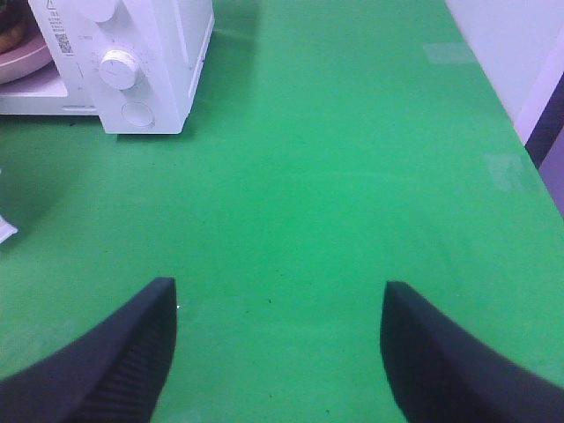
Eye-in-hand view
| depth to the point at (244, 159) | 51.2 cm. |
| camera depth of the point at (97, 408) | 6.0 cm. |
| the point at (69, 289) camera distance | 40.2 cm. |
| the point at (240, 171) minus the point at (156, 319) depth | 40.7 cm. |
| camera depth of the point at (194, 301) | 38.9 cm. |
| the point at (241, 163) distance to camera | 50.9 cm. |
| estimated 3D distance, the point at (69, 289) to the point at (156, 319) | 35.6 cm. |
